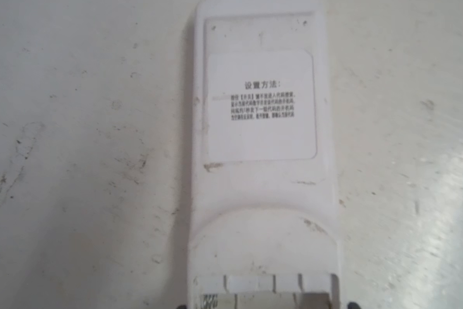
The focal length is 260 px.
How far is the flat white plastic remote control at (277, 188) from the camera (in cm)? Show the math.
True span: about 5.5 cm
Edge pixels: (191, 191), (337, 186)
Span in the image = sqrt((337 - 191)^2 + (191 - 186)^2) = 146 px
Depth = focal length * true span / span in the image = 260 * 5.5 / 146 = 9.8 cm
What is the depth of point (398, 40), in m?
0.12
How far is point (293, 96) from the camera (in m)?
0.10
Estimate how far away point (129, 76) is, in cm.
12.3
